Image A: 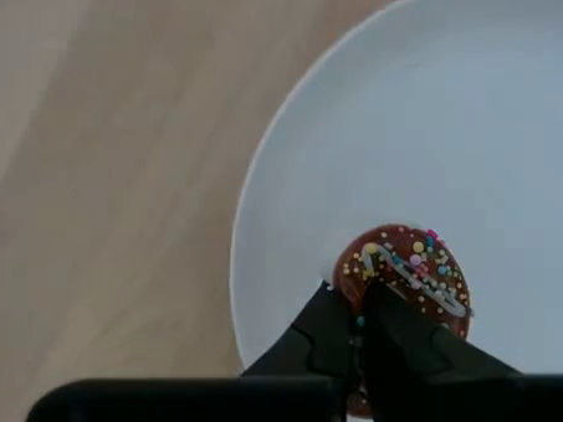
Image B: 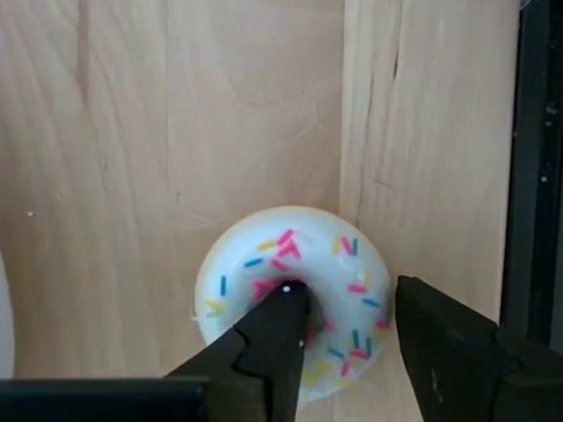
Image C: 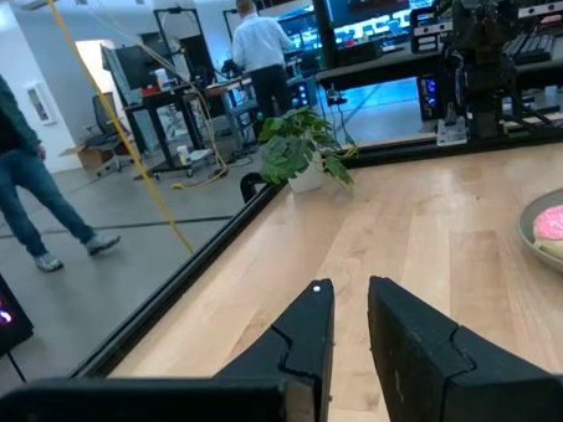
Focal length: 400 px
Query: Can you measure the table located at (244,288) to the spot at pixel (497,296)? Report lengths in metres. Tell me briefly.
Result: About 0.263 m apart.
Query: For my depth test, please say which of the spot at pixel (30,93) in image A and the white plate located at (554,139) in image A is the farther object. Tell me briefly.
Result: It's the spot at pixel (30,93) in image A.
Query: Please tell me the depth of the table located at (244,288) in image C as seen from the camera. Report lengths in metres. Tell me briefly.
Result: It's roughly 0.461 m from the lens.
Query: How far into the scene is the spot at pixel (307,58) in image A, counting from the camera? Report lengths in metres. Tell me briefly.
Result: Maybe 0.150 m.
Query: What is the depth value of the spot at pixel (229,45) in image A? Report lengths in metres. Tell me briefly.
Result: 0.153 m or so.
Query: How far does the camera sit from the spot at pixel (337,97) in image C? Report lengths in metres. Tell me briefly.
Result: Close to 1.475 m.
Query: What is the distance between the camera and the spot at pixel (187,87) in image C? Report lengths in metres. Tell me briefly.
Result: The depth is 3.893 m.
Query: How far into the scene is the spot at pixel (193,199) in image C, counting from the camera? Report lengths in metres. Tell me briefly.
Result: 3.394 m, roughly.
